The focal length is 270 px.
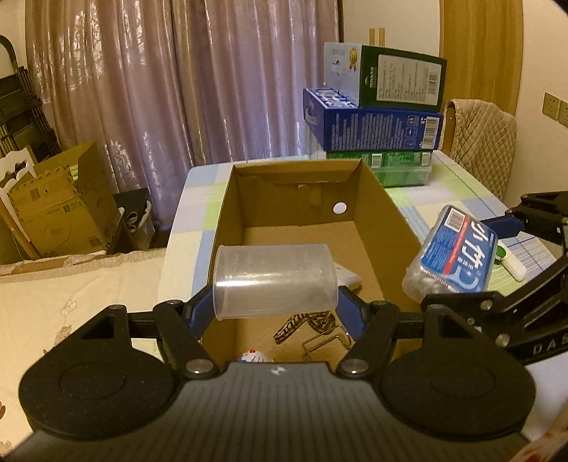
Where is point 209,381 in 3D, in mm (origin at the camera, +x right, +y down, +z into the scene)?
(-16, 37, 54)

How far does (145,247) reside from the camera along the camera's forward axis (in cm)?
139.4

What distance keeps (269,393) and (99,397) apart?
0.131 ft

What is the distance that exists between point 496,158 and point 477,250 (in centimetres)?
93.1

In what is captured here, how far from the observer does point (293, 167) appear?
40.8 centimetres

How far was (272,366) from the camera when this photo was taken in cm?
6.0

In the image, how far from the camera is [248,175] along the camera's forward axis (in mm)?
415

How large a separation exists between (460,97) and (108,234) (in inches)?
56.09

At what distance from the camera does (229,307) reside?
132mm

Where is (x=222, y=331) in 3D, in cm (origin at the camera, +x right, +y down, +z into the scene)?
(-5.7, 11.0, 25.4)

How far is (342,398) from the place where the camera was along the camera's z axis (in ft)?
0.158

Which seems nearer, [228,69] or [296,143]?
[228,69]

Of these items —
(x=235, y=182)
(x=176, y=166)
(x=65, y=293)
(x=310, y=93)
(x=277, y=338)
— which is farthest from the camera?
(x=176, y=166)

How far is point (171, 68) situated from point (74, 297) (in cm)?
115.9

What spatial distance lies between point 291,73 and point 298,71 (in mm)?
38

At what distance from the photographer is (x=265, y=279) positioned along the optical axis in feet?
0.451

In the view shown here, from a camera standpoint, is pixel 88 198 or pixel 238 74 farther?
pixel 238 74

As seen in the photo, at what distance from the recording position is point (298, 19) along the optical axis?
106.6 cm

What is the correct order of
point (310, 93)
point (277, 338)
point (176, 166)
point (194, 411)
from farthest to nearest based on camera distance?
point (176, 166) → point (310, 93) → point (277, 338) → point (194, 411)

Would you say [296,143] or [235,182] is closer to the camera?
[235,182]

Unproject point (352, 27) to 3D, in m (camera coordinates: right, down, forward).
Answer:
(0.369, -0.978, 1.007)

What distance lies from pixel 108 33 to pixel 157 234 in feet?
4.217

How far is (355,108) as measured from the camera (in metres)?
0.450
